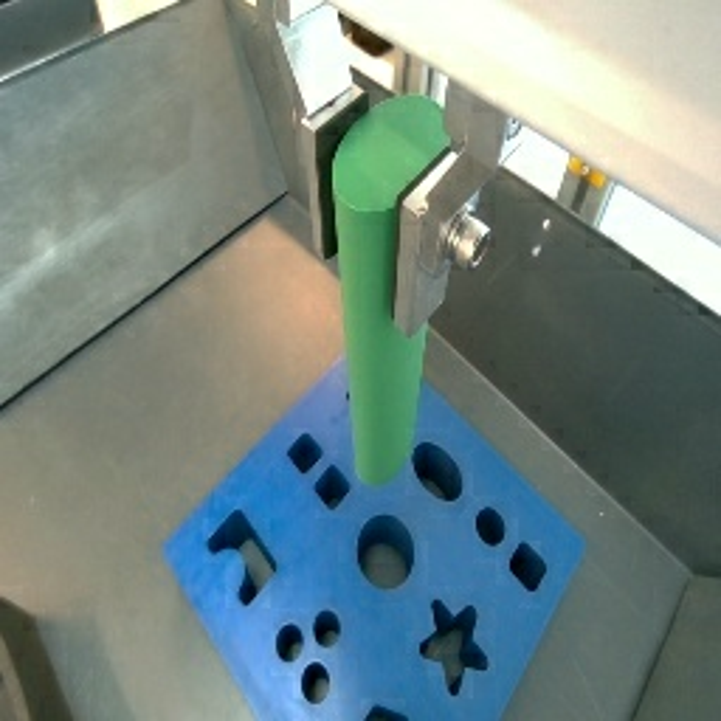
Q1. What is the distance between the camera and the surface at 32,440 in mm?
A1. 427 mm

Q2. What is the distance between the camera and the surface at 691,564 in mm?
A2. 371 mm

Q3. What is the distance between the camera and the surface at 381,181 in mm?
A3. 119 mm

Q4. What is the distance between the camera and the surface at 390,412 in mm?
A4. 182 mm

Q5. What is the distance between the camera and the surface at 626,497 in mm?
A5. 393 mm

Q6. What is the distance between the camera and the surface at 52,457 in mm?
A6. 419 mm

